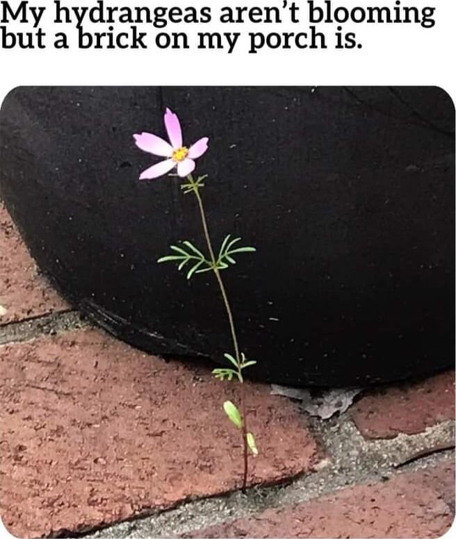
Hey, how wide's the pink flower? A rough figure will do. Answer in a sentence.
The width of the pink flower is 24 millimeters.
Need depth of the flower petal seen at (173, 129) from the camera. A rough figure will do. Answer in a sentence.
From the lens, the flower petal seen at (173, 129) is about 639 millimeters away.
Tell me how far into the scene the red brick seen at (406, 407) sits, measured from the camera. A rough figure will do. Answer in a sentence.
From the viewpoint of this photo, the red brick seen at (406, 407) is 723 millimeters away.
Length of the flower stem (longest side)? A rough figure will do. Answer in a sentence.
Judging from the image, the flower stem is about 121 millimeters long.
Please tell me how long the flower petal seen at (173, 129) is. A rough figure will do. Answer in a sentence.
Measured end to end, the flower petal seen at (173, 129) is approximately 15 millimeters.
